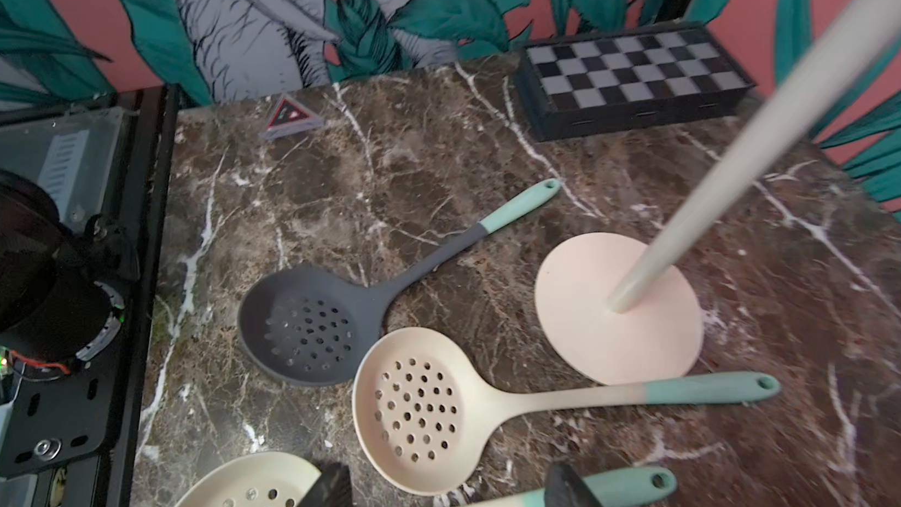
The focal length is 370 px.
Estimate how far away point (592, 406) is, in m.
0.272
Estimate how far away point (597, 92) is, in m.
0.403
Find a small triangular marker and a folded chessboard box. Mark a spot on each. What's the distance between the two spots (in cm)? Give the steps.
Small triangular marker: at (290, 115), depth ≈ 42.9 cm
Folded chessboard box: at (633, 77), depth ≈ 41.6 cm
Offset in the image plane ≈ 39.6 cm
Depth offset = 42.9 - 41.6 = 1.3 cm
Total distance = sqrt(offset in the image plane^2 + depth offset^2) = sqrt(39.6^2 + 1.3^2) = 39.6 cm
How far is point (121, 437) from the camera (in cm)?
27.1
